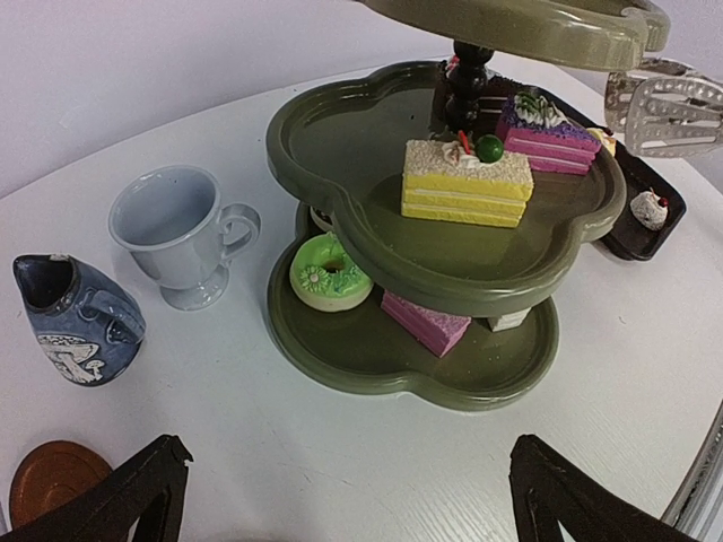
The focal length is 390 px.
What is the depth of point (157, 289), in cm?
31.8
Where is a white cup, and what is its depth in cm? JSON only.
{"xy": [170, 220], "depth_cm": 29.6}
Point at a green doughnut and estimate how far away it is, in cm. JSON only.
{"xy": [330, 282], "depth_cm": 29.4}
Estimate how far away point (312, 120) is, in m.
0.255
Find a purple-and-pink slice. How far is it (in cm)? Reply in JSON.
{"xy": [533, 129], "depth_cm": 20.9}
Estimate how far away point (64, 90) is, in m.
0.367
